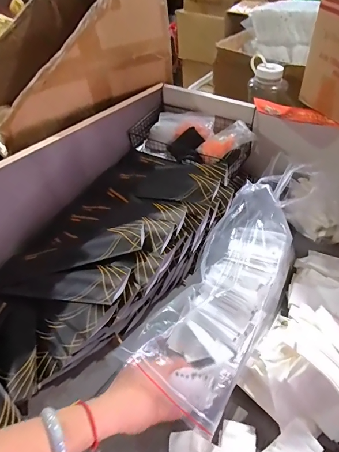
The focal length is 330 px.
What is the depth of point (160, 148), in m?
0.78
